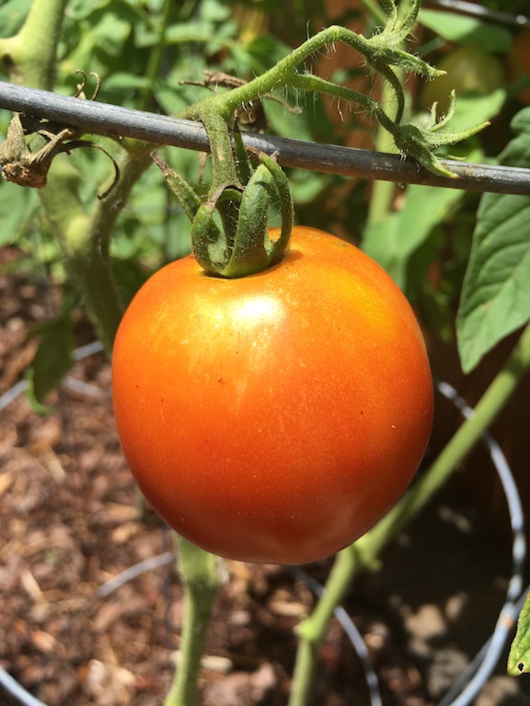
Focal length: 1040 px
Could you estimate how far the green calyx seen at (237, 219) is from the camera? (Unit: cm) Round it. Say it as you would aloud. Twenty-one centimetres
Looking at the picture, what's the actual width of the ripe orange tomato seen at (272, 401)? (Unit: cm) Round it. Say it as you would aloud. Six centimetres
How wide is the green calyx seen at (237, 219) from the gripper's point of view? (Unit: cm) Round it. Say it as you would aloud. Two centimetres
